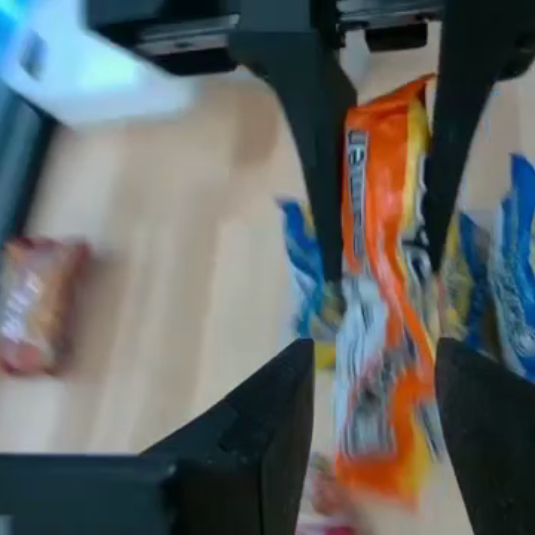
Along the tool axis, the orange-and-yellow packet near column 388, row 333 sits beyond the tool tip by 3cm.
